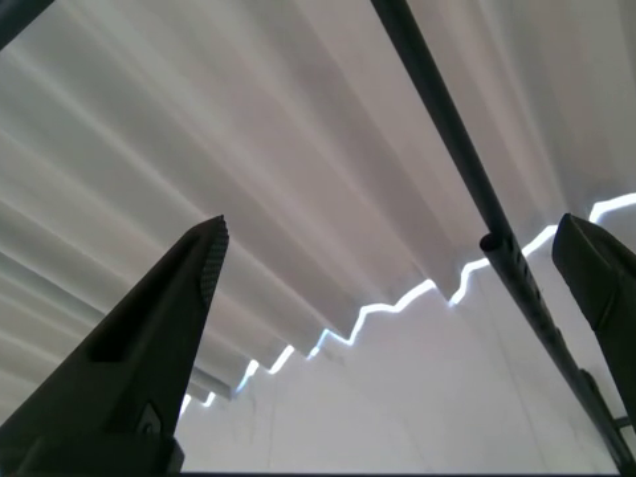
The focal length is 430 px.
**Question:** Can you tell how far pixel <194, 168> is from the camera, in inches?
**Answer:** Roughly 43.3 in from the viewpoint.

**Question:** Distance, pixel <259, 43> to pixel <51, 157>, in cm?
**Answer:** I get 56.2 cm.

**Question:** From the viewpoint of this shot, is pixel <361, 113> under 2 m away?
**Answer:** Yes.

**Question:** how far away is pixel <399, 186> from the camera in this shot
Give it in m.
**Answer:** 1.143 m.

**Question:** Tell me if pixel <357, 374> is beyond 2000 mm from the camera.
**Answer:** No.

